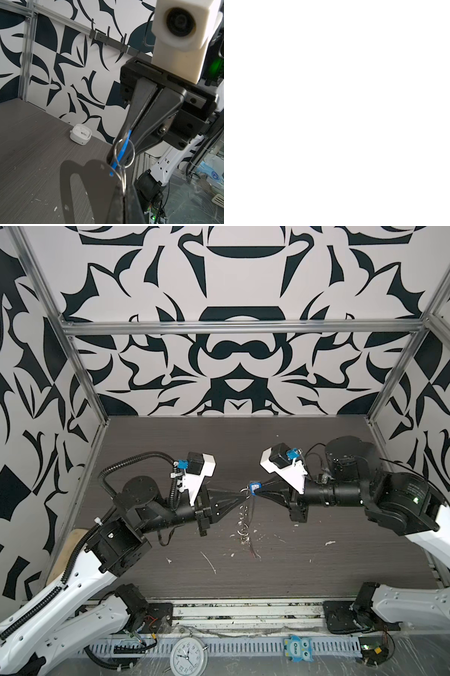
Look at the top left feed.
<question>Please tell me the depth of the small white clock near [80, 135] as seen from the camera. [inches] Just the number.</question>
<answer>27</answer>
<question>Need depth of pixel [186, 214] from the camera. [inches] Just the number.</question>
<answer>22</answer>
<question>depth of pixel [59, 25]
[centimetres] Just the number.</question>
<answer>72</answer>
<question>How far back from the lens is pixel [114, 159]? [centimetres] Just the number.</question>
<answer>11</answer>
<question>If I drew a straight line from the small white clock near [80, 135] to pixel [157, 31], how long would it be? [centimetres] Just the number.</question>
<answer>64</answer>
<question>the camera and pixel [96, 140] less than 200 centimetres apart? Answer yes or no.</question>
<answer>Yes</answer>
